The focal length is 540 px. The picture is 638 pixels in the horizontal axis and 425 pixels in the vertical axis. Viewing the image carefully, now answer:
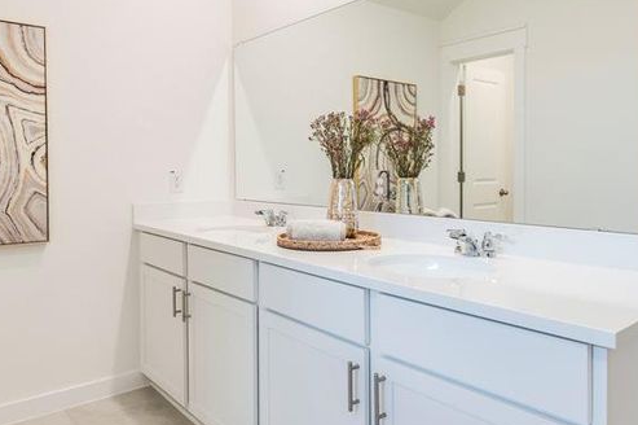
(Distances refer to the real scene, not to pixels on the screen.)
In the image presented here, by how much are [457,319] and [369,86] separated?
1.33 metres

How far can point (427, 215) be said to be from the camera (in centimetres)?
203

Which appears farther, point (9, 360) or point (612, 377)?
point (9, 360)

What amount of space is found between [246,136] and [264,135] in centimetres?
18

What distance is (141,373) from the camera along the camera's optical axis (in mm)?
2971

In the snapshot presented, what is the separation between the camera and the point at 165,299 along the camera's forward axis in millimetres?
2573

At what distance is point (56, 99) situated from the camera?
2629 mm

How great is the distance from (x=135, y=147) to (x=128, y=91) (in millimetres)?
287

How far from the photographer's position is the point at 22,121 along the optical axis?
2.53m

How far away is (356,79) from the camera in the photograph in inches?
91.0

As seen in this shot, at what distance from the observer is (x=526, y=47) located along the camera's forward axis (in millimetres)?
1654

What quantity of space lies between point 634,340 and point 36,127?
8.33 ft

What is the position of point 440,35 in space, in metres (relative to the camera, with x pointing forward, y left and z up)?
(1.93, -0.46, 0.66)

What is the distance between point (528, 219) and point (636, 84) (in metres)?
0.50

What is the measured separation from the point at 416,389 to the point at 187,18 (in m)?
2.46

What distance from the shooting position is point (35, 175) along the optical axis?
2.58m

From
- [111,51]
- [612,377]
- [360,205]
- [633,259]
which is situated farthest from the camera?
[111,51]

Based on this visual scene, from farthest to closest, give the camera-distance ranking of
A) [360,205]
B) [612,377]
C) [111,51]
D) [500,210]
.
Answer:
[111,51], [360,205], [500,210], [612,377]

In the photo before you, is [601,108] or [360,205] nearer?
[601,108]

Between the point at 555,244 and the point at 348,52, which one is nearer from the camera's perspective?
the point at 555,244

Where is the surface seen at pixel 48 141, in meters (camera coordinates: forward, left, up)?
(2.62, 1.26, 0.34)

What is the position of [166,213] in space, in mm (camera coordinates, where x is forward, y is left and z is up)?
(2982, 810, 7)

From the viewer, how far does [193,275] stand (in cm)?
229
